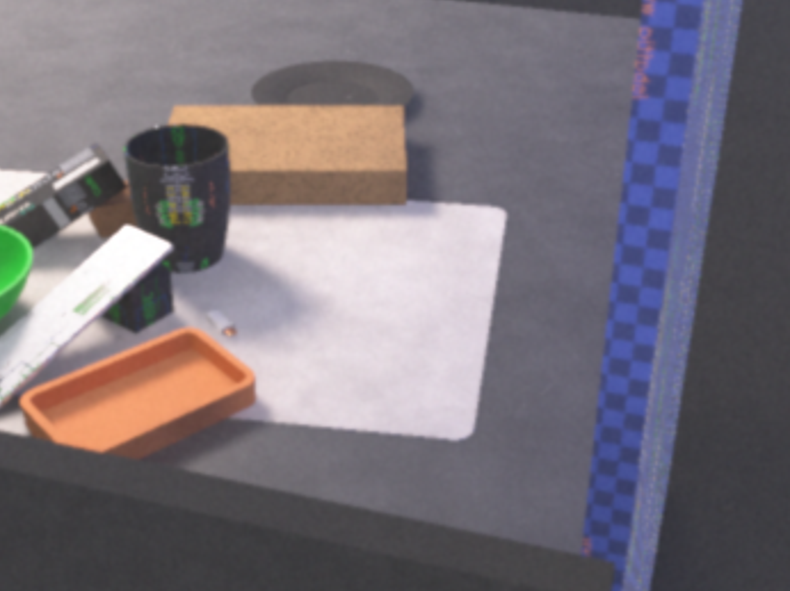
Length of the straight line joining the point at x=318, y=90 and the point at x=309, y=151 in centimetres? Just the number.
24
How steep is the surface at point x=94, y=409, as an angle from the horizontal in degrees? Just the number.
0
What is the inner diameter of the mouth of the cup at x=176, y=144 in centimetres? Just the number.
8
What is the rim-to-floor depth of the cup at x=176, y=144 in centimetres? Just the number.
10
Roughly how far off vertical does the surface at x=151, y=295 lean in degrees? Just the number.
1
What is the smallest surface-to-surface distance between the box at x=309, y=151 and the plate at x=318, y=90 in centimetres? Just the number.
1
